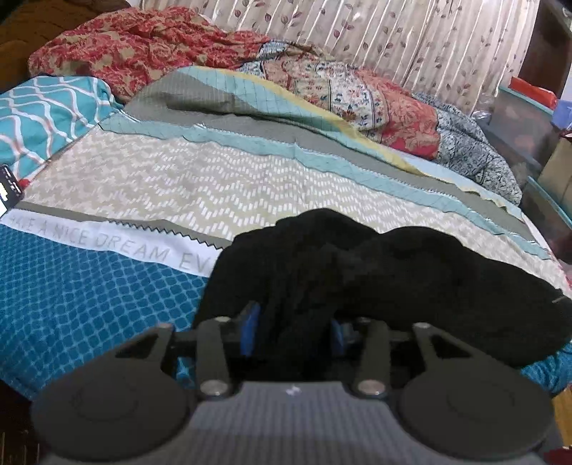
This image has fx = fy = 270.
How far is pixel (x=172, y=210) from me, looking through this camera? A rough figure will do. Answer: It's about 12 inches away.
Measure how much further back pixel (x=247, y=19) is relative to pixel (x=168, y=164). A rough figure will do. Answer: About 20 inches further away.
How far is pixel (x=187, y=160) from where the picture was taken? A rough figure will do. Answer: It's 16 inches away.
